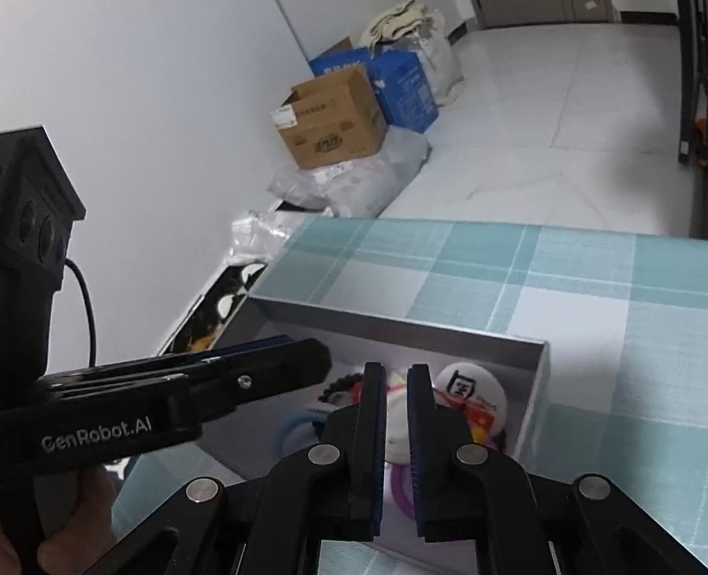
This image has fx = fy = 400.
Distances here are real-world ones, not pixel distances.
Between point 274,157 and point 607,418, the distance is 116.8 cm.
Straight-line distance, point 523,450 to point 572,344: 9.6 cm.
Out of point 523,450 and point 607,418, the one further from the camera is point 607,418.
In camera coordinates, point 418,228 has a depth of 31.7 cm.
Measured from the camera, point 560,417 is 17.4 cm away.
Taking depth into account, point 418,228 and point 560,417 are 19.1 cm apart.
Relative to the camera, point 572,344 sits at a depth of 19.6 cm.
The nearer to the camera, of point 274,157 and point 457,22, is point 274,157.
